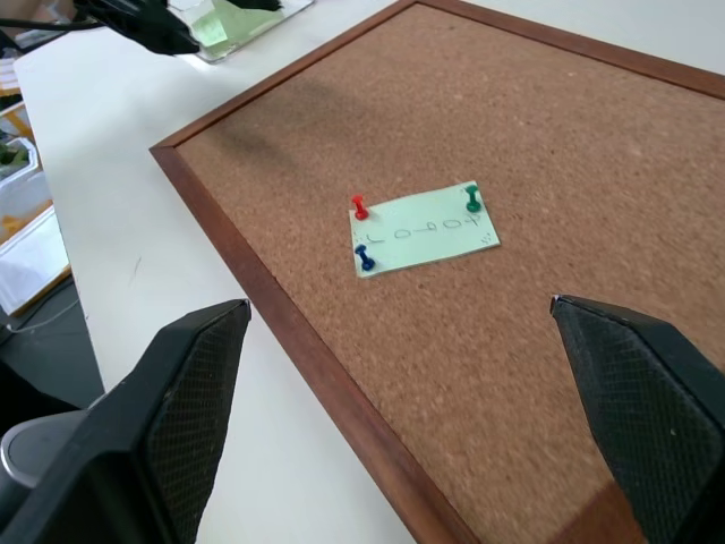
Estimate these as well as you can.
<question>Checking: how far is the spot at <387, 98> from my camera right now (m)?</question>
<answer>about 0.328 metres</answer>
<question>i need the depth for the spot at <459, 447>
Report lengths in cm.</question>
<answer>about 17.4 centimetres</answer>
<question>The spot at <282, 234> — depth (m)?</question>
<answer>about 0.270 metres</answer>
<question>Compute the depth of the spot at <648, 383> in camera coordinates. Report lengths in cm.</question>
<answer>about 6.9 centimetres</answer>
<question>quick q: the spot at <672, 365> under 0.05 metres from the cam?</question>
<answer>no</answer>
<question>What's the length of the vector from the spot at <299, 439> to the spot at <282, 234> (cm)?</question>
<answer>about 12.4 centimetres</answer>
